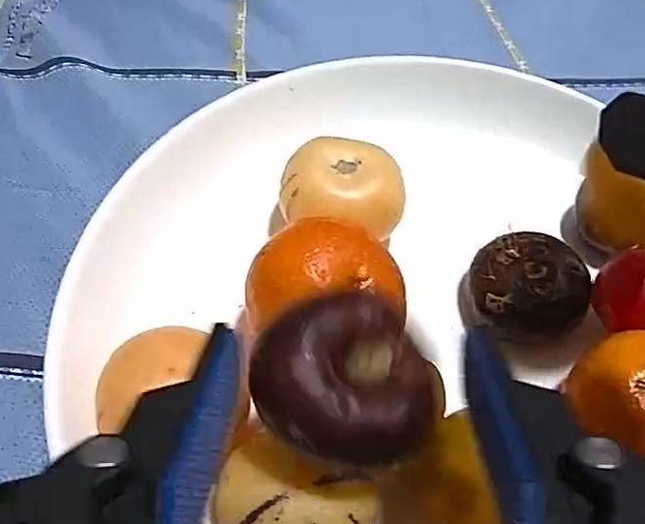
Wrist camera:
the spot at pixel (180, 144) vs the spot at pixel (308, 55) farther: The spot at pixel (308, 55)
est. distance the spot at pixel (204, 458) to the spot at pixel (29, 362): 12.6cm
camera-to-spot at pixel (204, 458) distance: 9.2cm
